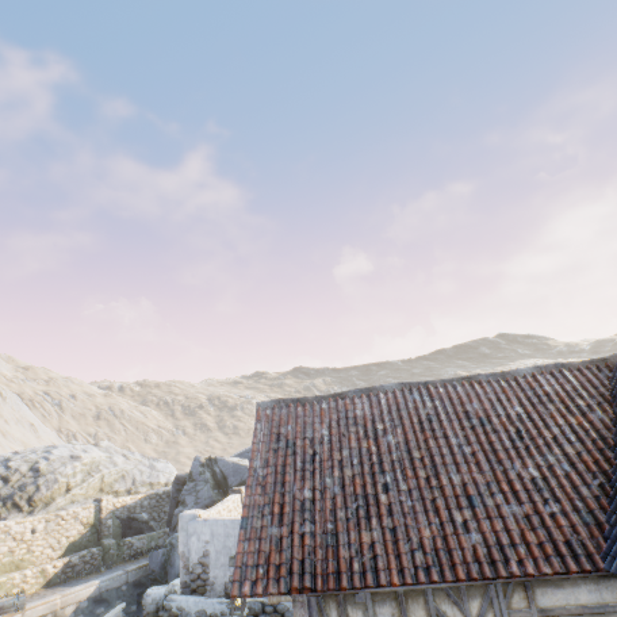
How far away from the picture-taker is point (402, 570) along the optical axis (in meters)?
6.49

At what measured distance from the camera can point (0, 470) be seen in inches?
1080

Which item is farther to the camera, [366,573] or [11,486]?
[11,486]

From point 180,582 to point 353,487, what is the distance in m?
8.79

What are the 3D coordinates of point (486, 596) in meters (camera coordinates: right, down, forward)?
(2.52, 4.13, 6.30)

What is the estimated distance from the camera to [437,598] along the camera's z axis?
638 centimetres

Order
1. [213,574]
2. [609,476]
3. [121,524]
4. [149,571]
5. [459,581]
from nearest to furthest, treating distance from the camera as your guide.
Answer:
[459,581] < [609,476] < [213,574] < [149,571] < [121,524]

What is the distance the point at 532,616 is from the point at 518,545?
867 mm

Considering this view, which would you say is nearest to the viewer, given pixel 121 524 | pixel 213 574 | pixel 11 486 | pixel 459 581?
pixel 459 581

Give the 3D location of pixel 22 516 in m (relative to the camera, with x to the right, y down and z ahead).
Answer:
(-16.18, 11.78, 23.54)

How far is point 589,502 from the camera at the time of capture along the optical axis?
6.95 metres

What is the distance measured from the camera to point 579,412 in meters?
8.61

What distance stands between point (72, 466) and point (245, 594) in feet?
91.4

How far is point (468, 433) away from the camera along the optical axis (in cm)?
851

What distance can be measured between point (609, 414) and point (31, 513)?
28137mm

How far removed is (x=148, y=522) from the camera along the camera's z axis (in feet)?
80.6

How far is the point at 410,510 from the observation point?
24.1 feet

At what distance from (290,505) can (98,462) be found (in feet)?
94.9

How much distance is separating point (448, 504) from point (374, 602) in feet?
6.36

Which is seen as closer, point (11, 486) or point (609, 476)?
point (609, 476)

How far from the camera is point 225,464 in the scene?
2439 cm

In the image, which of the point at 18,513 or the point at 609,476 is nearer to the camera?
the point at 609,476

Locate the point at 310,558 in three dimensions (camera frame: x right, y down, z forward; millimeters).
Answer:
(11, 3995, 6874)
